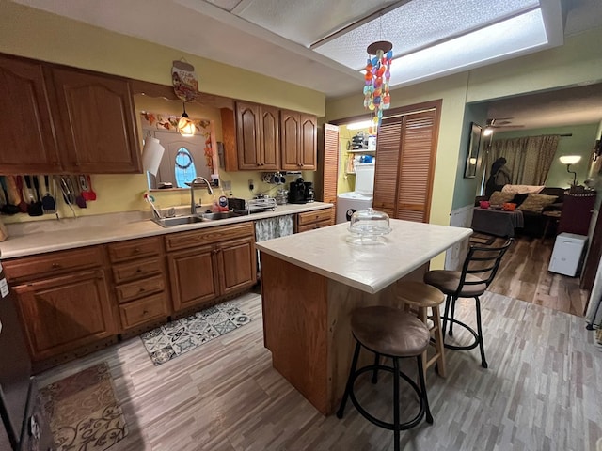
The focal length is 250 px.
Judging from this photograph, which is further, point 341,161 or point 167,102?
point 341,161

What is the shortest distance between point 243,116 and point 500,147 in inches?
294

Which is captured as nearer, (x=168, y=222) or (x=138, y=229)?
(x=138, y=229)

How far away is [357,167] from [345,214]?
96 cm

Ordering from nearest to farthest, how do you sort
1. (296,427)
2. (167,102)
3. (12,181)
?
(296,427)
(12,181)
(167,102)

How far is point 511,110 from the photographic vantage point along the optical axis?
13.3 ft

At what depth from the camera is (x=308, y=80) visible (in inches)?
121

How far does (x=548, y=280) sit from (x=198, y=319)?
4.19 m

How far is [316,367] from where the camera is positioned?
1.44 meters

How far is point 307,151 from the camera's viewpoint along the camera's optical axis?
137 inches

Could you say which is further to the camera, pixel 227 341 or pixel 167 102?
pixel 167 102

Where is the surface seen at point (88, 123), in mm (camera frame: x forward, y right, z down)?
(1918, -1656, -797)

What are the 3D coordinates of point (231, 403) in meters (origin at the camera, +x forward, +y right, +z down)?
(1.53, -0.43, 1.11)

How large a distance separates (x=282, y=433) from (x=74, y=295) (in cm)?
172

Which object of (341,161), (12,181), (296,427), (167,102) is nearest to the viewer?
(296,427)

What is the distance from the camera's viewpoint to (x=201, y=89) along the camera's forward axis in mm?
2469

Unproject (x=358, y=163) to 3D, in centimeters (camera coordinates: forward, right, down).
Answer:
(453, 107, -115)

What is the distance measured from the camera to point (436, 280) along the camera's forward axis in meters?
1.75

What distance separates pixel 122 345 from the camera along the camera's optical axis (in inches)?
80.7

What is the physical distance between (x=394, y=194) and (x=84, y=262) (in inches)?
131

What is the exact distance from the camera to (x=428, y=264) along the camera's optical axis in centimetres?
216

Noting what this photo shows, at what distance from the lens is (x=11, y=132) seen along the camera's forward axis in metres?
1.66

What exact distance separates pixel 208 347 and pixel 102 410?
2.30 feet
